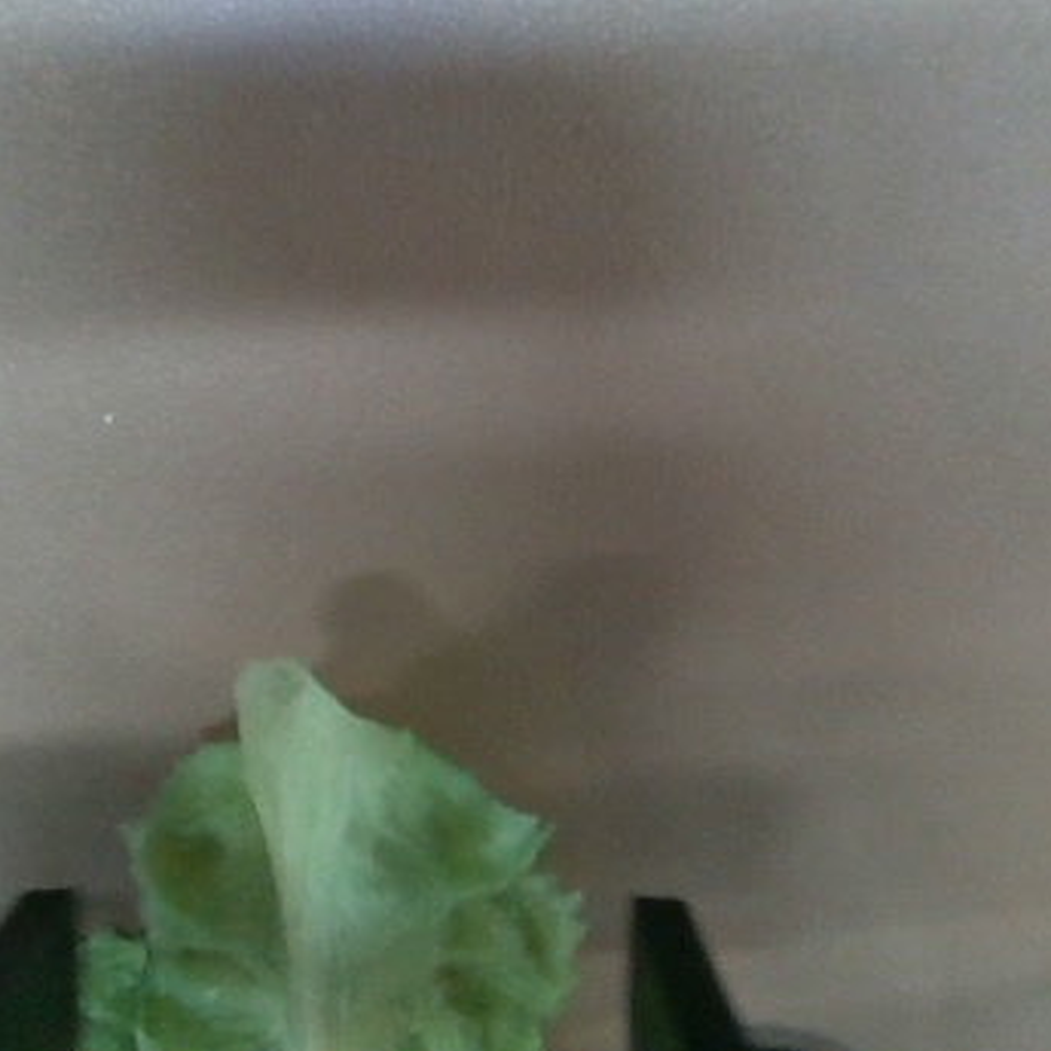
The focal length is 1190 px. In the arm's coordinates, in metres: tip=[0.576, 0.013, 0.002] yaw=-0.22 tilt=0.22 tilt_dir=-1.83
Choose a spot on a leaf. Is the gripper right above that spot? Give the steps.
Leaf: at (328, 988)
Going straight down, the gripper lands at: (363, 945)
Offset right in the image ≈ -0.003 m
Offset up in the image ≈ 0.005 m (measured in the arm's xy plane; from this camera angle, the point appears below the landing spot)
Image right, in the arm's axes = (cos(yaw), sin(yaw)) = (cos(-0.22), sin(-0.22)) = (0.976, -0.218)
Image up, in the arm's axes = (-sin(yaw), cos(yaw)) = (0.218, 0.976)
Move = offset right × image right + offset up × image up = -0.003 × (0.976, -0.218) + 0.005 × (0.218, 0.976) = (-0.002, 0.006) m
Target = tip + move = (0.576, 0.013) + (-0.002, 0.006) = (0.574, 0.019) m
Length of the move = √((-0.002)² + 0.006²) = 0.006 m
Lined up (within 0.02 m)? 0.006 < 0.02, so yes
